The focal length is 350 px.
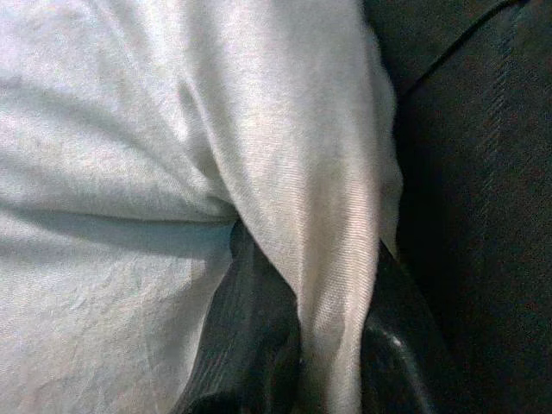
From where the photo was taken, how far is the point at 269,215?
2.50 inches

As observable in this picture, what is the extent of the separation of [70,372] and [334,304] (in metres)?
0.058

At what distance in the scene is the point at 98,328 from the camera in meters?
0.079

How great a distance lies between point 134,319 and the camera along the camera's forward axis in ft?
0.259

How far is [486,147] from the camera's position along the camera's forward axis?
0.518 ft

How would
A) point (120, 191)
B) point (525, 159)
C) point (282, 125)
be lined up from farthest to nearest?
point (525, 159) > point (120, 191) > point (282, 125)

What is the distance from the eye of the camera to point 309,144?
0.061m

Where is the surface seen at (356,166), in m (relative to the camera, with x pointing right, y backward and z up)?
(0.014, -0.061, 0.007)

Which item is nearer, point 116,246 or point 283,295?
point 283,295

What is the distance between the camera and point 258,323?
0.191ft

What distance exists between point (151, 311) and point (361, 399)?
0.159 feet

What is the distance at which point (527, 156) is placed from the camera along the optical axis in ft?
0.455

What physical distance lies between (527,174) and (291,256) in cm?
12.5

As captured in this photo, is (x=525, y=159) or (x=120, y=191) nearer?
(x=120, y=191)

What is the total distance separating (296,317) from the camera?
0.062 m

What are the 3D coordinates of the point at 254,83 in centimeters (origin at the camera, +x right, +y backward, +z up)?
(-0.4, -6.4, 2.2)

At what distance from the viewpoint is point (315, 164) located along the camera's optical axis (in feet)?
0.202

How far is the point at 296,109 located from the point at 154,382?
0.209ft

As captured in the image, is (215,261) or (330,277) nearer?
(330,277)

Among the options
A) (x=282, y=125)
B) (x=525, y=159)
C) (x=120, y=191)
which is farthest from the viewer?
(x=525, y=159)

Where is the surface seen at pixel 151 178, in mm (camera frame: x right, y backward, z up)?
(-29, -82, 6)

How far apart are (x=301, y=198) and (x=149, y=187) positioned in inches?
1.55

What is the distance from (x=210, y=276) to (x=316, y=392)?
0.118 ft
